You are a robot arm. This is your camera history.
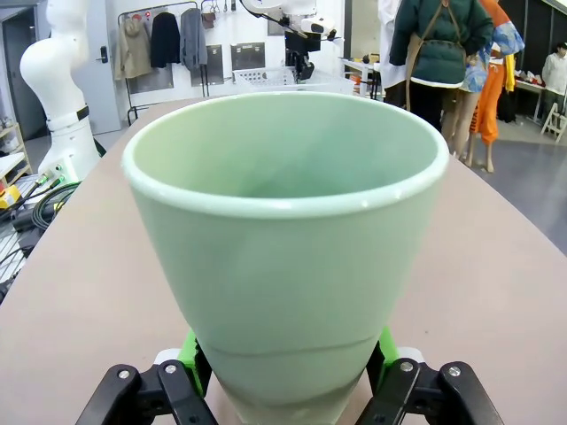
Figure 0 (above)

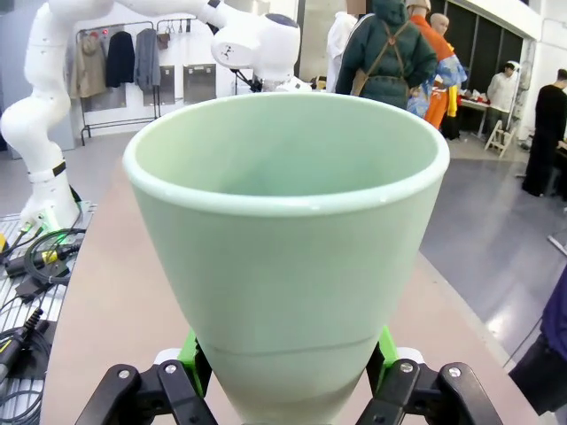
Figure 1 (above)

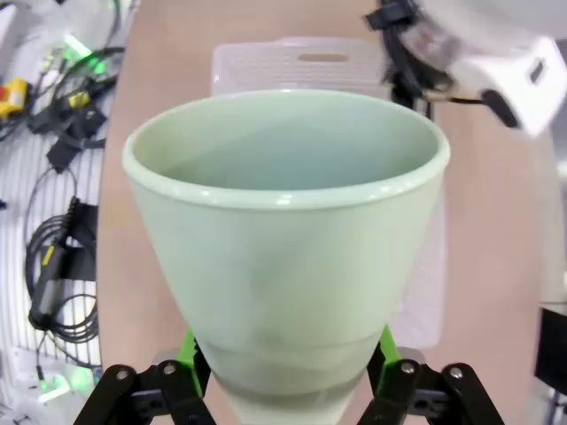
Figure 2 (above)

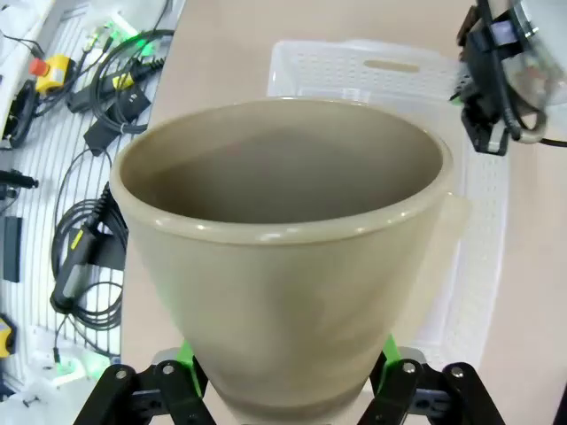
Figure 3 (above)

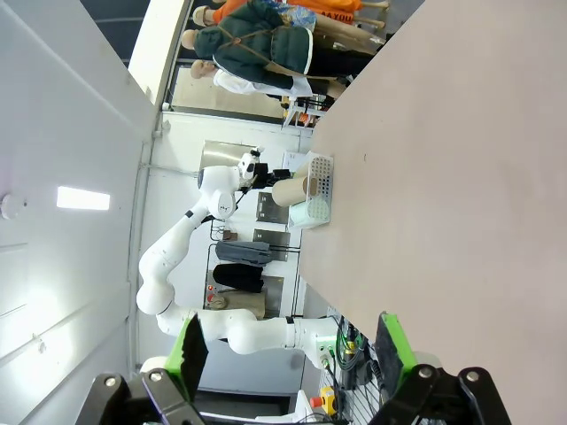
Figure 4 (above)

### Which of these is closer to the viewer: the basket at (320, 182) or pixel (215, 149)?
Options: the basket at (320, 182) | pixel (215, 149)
the basket at (320, 182)

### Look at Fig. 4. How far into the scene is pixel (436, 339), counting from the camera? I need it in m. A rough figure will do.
0.4 m.

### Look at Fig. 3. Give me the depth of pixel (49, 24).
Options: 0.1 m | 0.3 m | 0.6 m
0.6 m

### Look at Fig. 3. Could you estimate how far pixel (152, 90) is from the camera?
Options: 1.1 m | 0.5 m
0.5 m

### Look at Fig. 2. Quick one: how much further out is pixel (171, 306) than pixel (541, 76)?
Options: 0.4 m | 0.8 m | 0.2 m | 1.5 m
0.2 m

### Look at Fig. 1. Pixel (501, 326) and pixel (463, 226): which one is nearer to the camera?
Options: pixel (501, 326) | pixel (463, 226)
pixel (501, 326)

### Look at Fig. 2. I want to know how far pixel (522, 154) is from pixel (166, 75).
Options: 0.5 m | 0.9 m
0.5 m

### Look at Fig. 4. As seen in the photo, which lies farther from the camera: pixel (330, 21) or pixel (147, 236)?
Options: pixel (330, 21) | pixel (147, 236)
pixel (147, 236)

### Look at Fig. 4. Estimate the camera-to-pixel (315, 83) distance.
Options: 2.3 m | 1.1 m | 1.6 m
2.3 m

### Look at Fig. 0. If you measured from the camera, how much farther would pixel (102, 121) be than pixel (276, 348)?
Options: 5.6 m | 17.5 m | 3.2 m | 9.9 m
3.2 m

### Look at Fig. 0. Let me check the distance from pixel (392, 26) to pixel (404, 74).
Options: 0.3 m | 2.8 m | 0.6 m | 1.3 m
0.3 m

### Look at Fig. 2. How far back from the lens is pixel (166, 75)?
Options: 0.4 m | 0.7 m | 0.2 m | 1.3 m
0.4 m

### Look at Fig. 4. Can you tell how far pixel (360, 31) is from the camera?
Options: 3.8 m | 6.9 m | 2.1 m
2.1 m

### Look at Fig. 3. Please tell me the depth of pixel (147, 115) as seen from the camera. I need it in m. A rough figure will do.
0.5 m.

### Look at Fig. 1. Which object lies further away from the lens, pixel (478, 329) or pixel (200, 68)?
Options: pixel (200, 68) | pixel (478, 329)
pixel (200, 68)

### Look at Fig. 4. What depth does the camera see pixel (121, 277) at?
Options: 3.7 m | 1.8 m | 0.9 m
3.7 m

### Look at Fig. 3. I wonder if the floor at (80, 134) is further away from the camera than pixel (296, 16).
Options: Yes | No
Yes

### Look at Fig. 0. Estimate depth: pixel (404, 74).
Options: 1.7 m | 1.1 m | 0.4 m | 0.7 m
1.7 m

